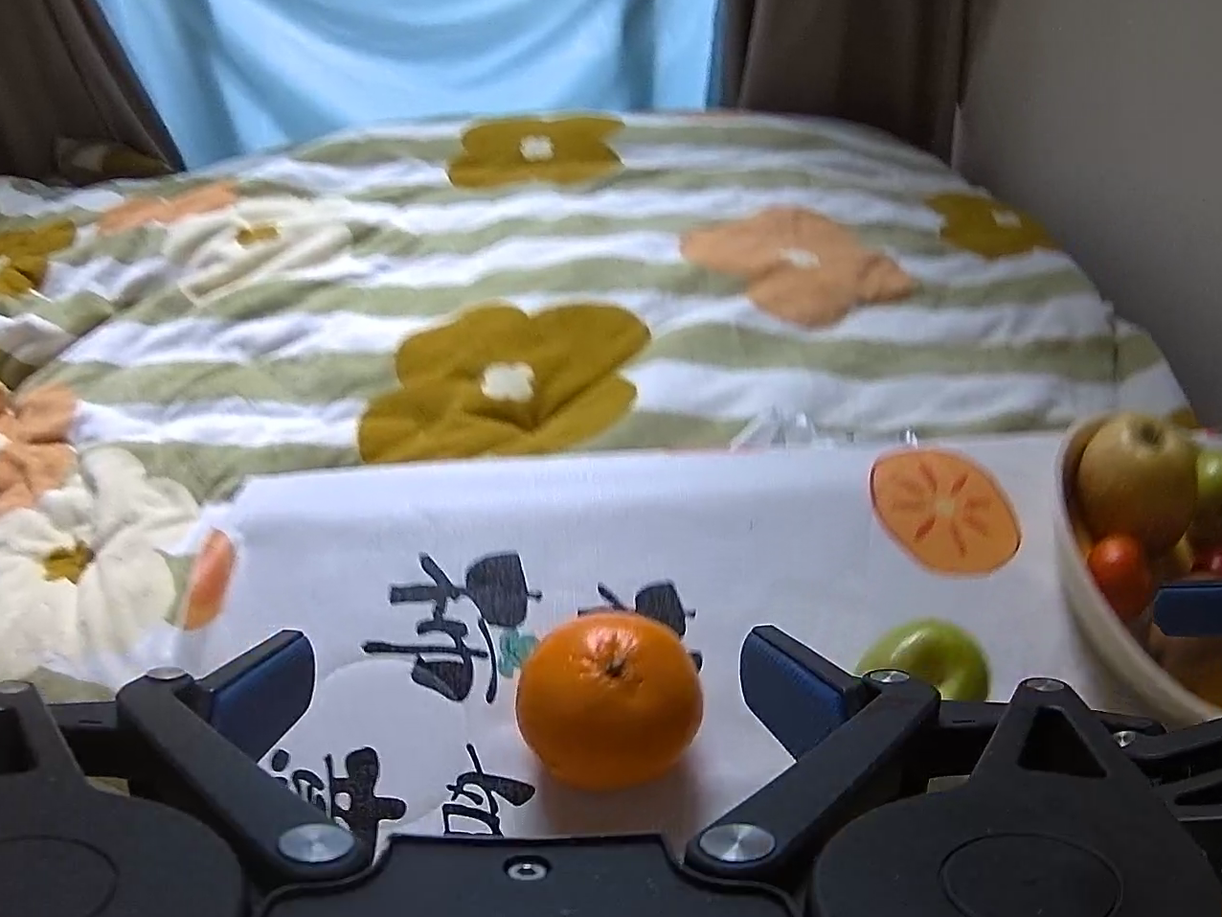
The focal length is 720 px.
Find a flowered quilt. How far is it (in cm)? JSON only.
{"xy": [47, 376], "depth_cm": 74.9}
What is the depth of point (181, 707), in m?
0.088
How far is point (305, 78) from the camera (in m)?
1.285
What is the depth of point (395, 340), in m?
0.742
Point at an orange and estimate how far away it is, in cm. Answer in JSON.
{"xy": [611, 699], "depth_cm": 20.7}
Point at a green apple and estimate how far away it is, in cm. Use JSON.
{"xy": [935, 652], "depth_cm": 20.7}
